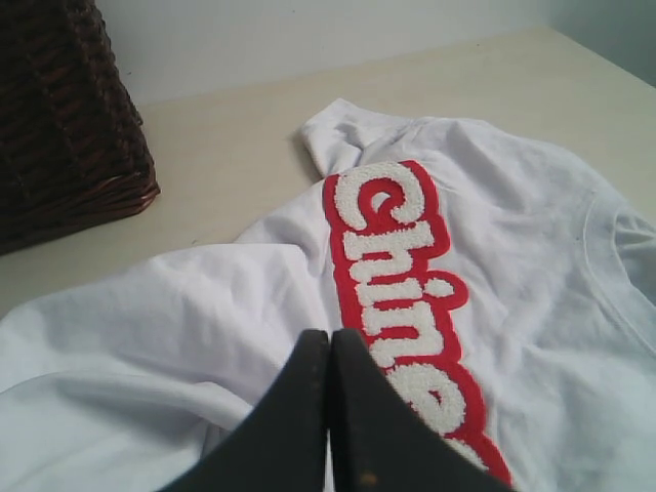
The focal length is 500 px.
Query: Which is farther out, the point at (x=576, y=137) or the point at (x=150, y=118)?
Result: I think the point at (x=150, y=118).
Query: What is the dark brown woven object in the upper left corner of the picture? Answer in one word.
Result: Basket
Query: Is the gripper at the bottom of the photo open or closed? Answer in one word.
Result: Closed
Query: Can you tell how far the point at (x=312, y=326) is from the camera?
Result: Depth: 0.32 metres.
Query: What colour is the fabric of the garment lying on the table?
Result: The garment's fabric is white.
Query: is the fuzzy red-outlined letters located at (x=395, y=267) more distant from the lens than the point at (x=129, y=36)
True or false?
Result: False.
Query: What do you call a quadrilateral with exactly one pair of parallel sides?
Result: A trapezium, or trapezoid
